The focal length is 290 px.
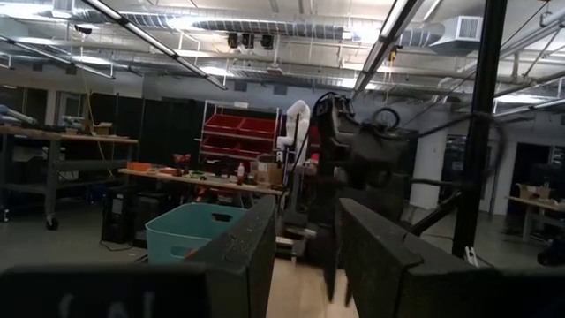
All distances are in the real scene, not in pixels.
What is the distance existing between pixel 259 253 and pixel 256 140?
136.46 inches

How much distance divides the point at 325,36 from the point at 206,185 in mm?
2180

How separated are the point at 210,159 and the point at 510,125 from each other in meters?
4.985

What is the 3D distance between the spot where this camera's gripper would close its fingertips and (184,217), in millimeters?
636

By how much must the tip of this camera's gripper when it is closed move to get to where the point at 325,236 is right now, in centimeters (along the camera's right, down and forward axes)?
(4.4, 7.9, 26.8)

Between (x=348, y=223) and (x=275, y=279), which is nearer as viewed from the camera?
(x=348, y=223)

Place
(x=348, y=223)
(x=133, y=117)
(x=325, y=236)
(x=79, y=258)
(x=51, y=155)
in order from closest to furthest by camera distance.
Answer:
(x=348, y=223)
(x=325, y=236)
(x=79, y=258)
(x=51, y=155)
(x=133, y=117)

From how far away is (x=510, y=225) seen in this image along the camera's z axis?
4.717m

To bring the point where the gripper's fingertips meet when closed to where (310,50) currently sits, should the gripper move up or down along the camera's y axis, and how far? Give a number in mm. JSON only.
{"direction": "up", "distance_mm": 1637}

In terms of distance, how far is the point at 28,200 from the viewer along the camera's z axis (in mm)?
3137

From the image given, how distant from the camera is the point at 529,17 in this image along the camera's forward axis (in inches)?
110.72

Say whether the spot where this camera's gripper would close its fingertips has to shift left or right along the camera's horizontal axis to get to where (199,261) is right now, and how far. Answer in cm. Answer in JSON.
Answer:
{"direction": "left", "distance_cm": 2.8}

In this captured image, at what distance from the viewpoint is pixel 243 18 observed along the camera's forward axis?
3.276m

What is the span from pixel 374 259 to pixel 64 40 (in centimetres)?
572.7

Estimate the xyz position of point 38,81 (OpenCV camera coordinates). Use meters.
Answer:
(-4.164, -1.354, 4.784)

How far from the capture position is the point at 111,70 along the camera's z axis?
499.7 centimetres

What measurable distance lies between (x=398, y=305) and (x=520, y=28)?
3991 millimetres

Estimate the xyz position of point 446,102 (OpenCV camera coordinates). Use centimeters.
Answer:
(270.7, -99.9, 475.1)

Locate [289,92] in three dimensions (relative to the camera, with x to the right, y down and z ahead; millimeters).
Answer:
(80, -1208, 4979)

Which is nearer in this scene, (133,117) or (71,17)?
(71,17)

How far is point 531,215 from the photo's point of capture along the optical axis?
14.455ft

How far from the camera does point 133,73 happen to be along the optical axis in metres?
5.010

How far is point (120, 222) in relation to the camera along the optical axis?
105.42 inches

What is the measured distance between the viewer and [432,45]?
3.092m

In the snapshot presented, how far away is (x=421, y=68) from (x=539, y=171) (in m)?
2.808

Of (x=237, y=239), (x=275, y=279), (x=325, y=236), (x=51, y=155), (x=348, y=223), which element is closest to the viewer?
(x=237, y=239)

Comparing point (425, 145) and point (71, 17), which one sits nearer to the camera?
point (71, 17)
